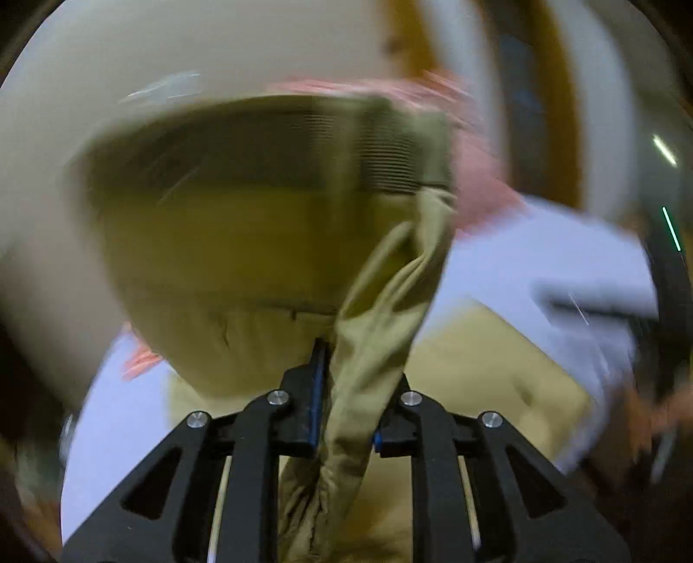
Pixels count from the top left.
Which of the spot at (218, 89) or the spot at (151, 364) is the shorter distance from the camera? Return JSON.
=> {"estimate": "spot at (151, 364)"}
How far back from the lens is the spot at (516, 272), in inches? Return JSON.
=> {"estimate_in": 14.1}
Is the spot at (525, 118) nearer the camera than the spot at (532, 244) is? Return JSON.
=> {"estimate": false}
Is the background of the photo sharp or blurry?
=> The background is blurry, with streaks that suggest the camera was moving.
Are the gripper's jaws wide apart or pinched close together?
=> The jaws are pinched close together with material between them.
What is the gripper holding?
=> A piece of olive-khaki fabric
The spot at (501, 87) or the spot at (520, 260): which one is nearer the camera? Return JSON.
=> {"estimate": "spot at (520, 260)"}
